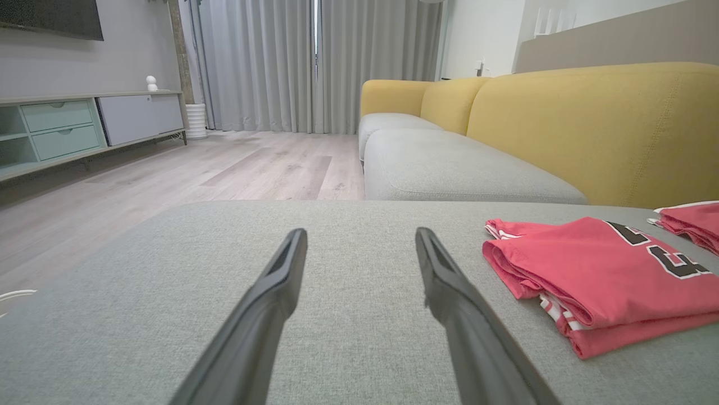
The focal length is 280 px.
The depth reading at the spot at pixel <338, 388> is 18.2 cm.
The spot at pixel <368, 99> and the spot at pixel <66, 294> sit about 276.1 cm from each other.
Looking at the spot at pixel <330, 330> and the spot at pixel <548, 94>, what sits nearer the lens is the spot at pixel <330, 330>.
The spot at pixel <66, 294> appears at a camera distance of 25.8 cm.
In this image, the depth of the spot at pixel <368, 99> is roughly 270.4 cm.
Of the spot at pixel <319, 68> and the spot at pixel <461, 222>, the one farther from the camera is the spot at pixel <319, 68>.
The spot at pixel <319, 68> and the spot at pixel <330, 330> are 369.7 cm apart.
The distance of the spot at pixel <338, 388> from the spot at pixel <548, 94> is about 116.0 cm.
